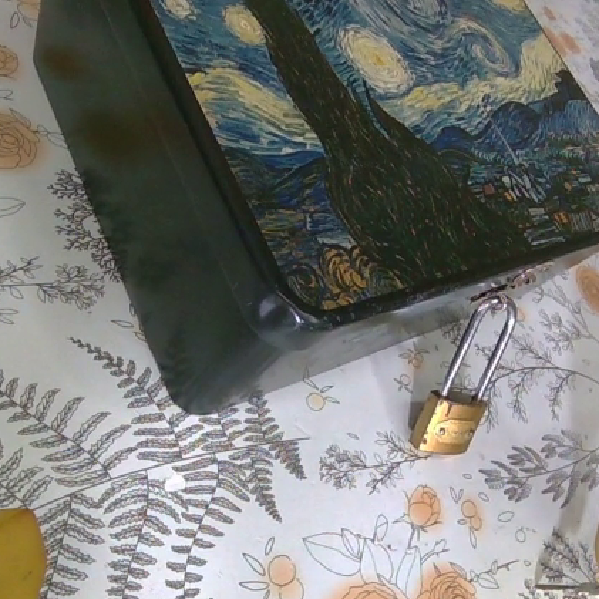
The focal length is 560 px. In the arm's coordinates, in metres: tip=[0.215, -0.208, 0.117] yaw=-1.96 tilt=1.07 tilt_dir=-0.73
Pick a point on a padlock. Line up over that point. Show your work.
Padlock: at (450, 419)
Going straight down, the gripper lands at: (146, 583)
Error right in the image ≈ 0.113 m
Error up in the image ≈ 0.067 m
Image right, in the arm's axes = (cos(yaw), sin(yaw)) = (cos(-1.96), sin(-1.96)) = (-0.379, -0.925)
Image up, in the arm's axes = (-sin(yaw), cos(yaw)) = (0.925, -0.379)
Move = error right × image right + error up × image up = 0.113 × (-0.379, -0.925) + 0.067 × (0.925, -0.379) = (0.019, -0.130) m
Target = tip + move = (0.215, -0.208) + (0.019, -0.130) = (0.234, -0.338) m
Length of the move = √(0.019² + (-0.130)²) = 0.131 m
Lined up to begin with (within 0.02 m)? 0.131 ≥ 0.02, so no
